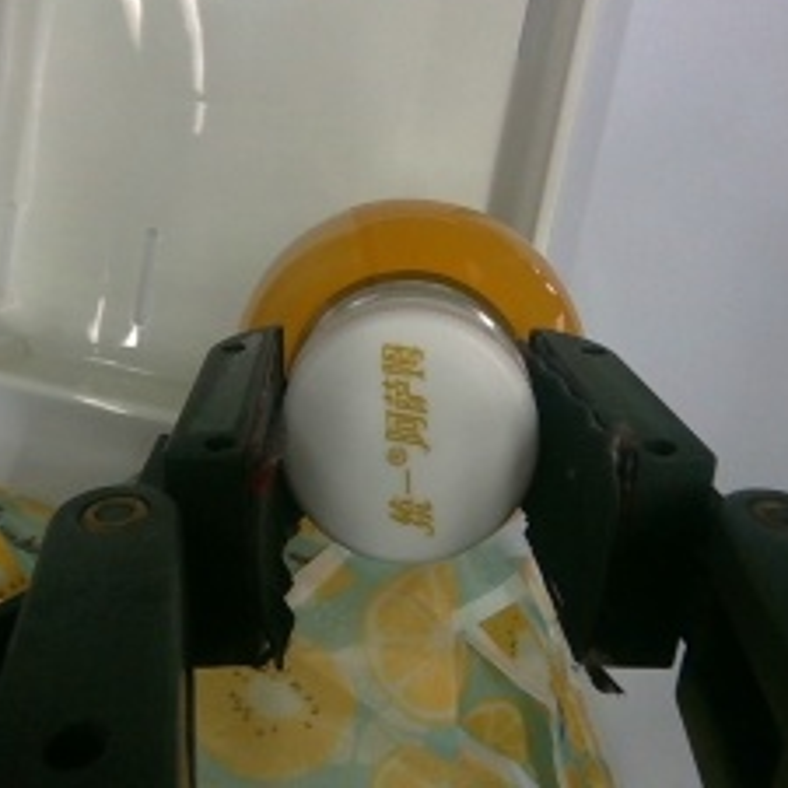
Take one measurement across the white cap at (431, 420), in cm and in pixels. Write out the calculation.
Real size ≈ 3.0 cm
Opposite edges: (285, 420), (534, 420)
Size in pixels = 534 − 285 = 249 px
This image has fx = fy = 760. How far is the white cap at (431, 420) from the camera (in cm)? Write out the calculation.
Distance = focal length × real size ÷ size in pixels = 760 × 3.0 ÷ 249 = 9.2 cm
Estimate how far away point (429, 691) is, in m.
0.221
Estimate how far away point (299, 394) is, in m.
0.093
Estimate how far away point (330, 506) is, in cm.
9.5
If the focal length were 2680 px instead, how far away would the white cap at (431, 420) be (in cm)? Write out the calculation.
Distance = focal length × real size ÷ size in pixels = 2680 × 3.0 ÷ 249 = 32.3 cm
